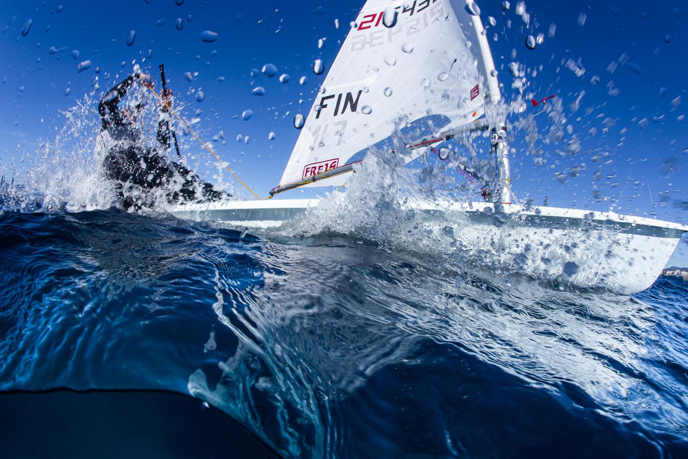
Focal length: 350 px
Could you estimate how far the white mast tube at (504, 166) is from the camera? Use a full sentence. The white mast tube at (504, 166) sits 2.74 m from the camera.
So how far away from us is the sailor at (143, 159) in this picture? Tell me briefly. The depth at the sailor at (143, 159) is 2.91 m.
